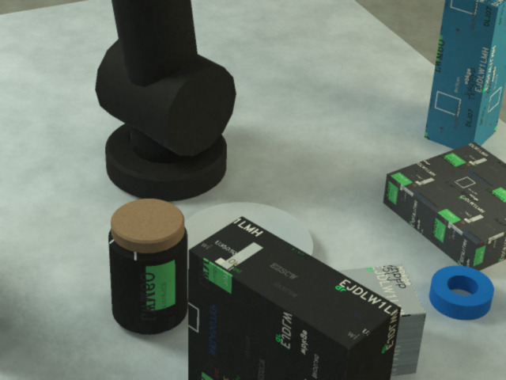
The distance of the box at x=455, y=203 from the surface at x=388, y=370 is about 16 in.
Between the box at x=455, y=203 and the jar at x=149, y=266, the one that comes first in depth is the jar.
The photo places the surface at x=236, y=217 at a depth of 47 in.
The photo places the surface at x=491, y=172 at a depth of 49 in.
